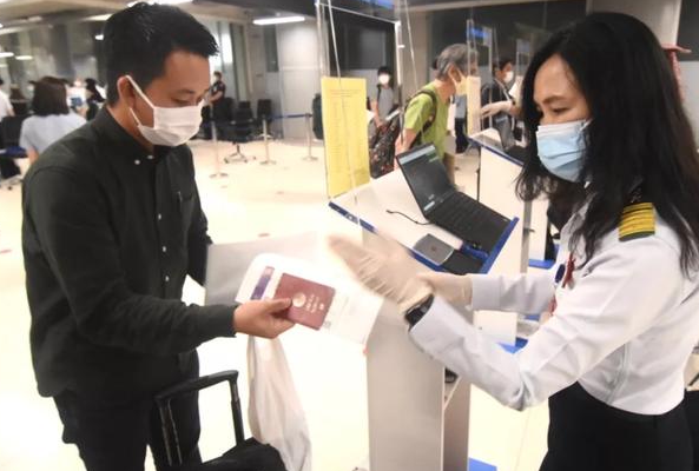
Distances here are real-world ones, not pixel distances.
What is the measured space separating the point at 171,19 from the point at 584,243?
0.94 m

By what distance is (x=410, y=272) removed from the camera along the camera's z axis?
89 centimetres

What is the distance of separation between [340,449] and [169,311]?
1.26 meters

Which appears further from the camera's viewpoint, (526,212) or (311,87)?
(311,87)

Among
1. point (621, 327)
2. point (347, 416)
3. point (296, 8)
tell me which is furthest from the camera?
point (296, 8)

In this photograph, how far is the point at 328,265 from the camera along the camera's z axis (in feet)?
4.01

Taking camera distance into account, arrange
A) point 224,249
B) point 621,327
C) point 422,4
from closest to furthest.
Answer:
1. point 621,327
2. point 224,249
3. point 422,4

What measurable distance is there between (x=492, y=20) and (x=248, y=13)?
5.49m

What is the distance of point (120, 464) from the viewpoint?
1.19 metres

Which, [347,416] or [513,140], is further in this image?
[513,140]

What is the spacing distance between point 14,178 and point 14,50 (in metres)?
6.00

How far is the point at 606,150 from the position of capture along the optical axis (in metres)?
0.86

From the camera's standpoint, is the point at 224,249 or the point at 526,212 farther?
the point at 526,212

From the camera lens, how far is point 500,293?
1.21 metres

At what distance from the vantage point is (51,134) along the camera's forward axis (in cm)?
420

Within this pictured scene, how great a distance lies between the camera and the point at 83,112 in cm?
857

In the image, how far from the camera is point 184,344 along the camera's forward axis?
3.36 feet

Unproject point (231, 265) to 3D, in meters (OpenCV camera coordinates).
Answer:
(-0.29, 0.07, 1.22)

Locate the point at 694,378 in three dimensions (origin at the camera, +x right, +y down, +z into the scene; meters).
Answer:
(1.61, 0.67, 2.28)

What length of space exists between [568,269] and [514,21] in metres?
10.2

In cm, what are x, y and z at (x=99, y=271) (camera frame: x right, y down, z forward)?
(-48, 7, 97)

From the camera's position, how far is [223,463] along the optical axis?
120cm

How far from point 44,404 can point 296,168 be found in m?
6.13
